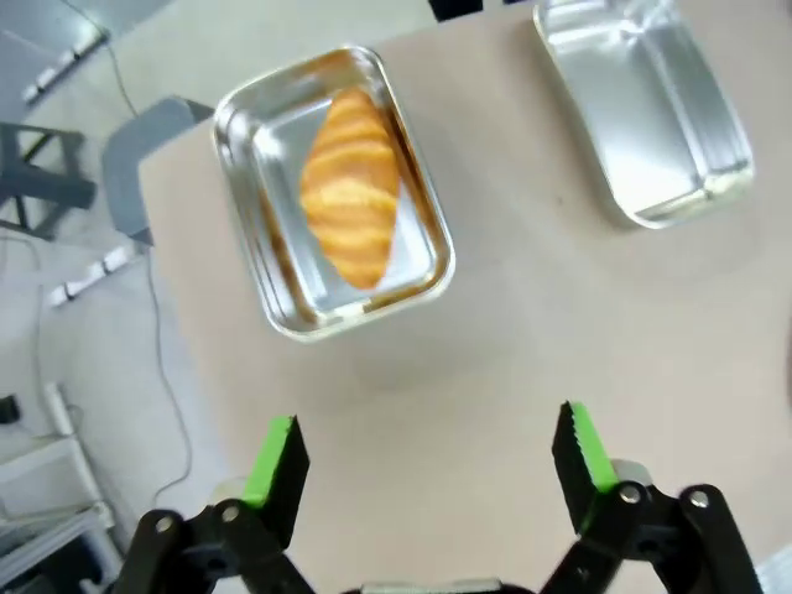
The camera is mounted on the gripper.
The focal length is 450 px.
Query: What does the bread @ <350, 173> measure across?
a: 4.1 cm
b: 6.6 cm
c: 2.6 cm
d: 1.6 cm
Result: b: 6.6 cm
